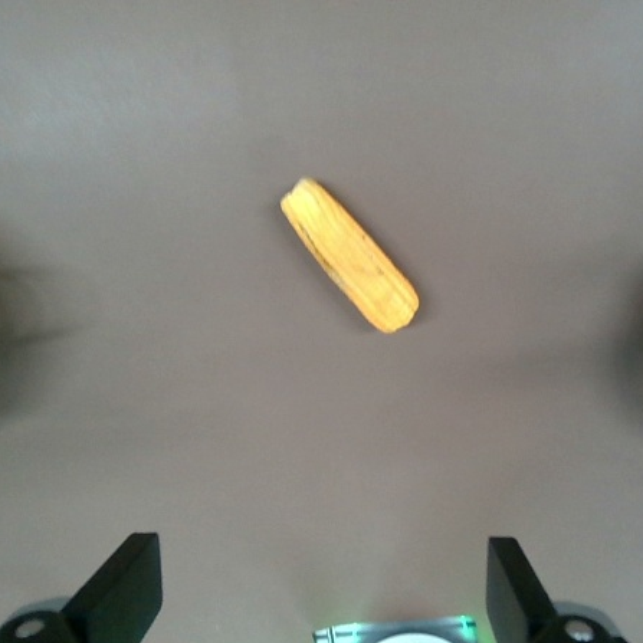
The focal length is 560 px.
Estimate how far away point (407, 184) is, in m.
0.497
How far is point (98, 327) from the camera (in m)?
0.543
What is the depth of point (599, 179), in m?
0.493
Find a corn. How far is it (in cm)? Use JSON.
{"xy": [354, 262], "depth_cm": 47.9}
